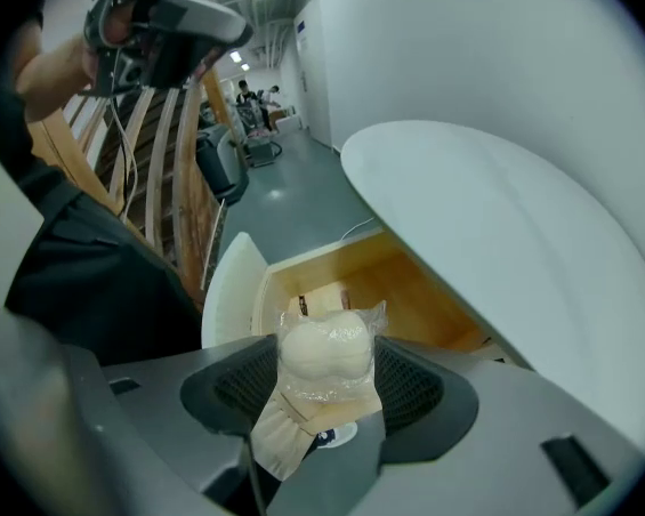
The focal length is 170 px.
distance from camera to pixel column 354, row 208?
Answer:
1358 millimeters
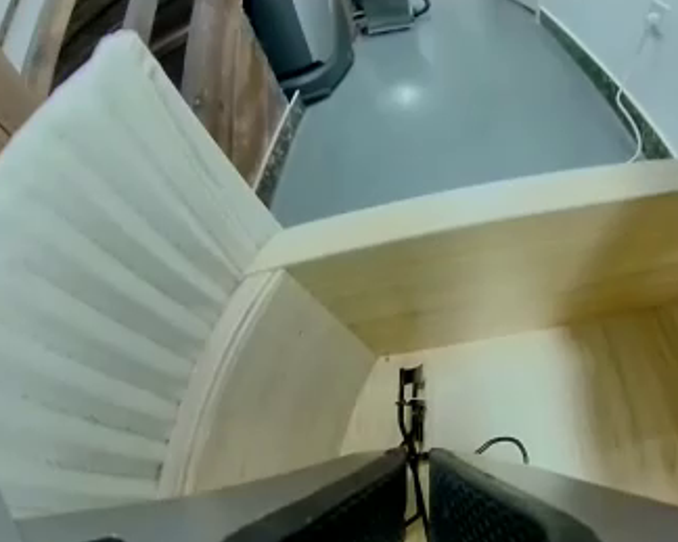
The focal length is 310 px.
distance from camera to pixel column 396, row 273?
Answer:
110 millimeters
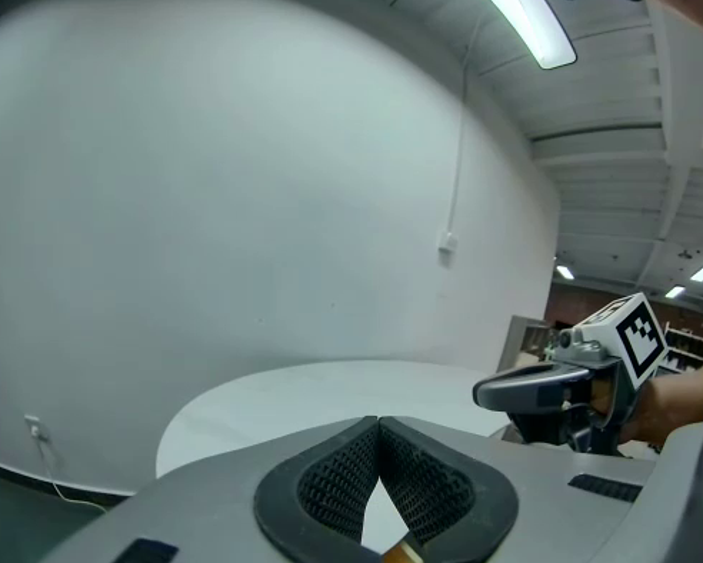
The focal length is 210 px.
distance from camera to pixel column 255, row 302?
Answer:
679 millimeters
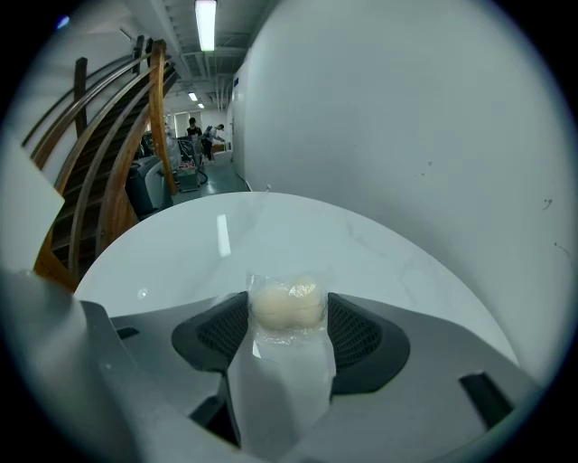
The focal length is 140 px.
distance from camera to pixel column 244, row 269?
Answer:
162 millimeters
